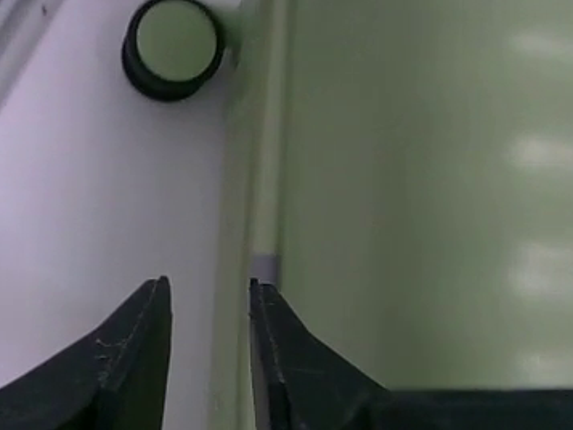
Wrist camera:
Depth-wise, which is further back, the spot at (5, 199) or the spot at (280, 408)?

spot at (5, 199)

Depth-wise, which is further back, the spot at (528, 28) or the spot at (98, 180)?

spot at (98, 180)

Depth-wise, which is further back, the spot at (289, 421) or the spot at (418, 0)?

spot at (418, 0)

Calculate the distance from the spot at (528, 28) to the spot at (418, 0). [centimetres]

3.2

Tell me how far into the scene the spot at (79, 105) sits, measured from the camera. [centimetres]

36.4

